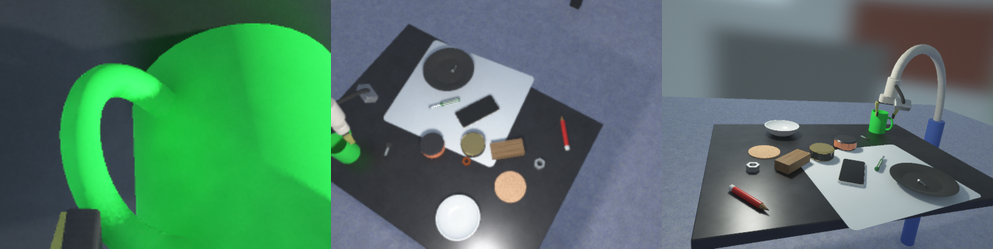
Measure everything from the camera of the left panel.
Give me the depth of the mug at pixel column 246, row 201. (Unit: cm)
About 15.7cm.
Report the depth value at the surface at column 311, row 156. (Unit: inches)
I'd say 6.6in.
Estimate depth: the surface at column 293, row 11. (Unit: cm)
Roughly 20.3cm from the viewpoint.
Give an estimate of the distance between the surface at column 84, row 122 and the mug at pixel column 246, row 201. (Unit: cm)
4.4cm
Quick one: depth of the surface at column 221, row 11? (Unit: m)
Approximately 0.201m.
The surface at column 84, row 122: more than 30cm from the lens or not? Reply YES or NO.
NO.
